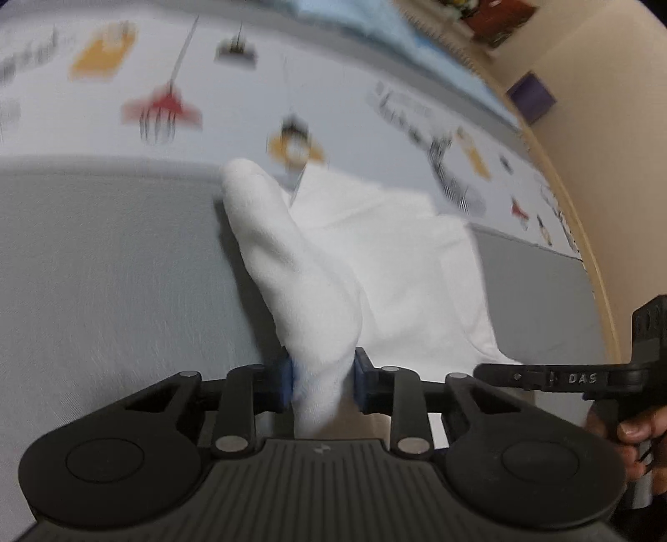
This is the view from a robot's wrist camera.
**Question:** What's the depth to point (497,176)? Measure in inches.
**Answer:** Its depth is about 21.0 inches.

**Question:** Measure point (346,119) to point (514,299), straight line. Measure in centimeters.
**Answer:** That's roughly 32.9 centimeters.

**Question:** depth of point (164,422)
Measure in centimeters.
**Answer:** Approximately 6.3 centimeters.

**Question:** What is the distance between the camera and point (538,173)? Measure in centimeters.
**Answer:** Roughly 78.3 centimeters from the viewpoint.

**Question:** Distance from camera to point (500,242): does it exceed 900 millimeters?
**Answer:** no

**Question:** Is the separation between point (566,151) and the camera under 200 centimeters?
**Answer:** yes

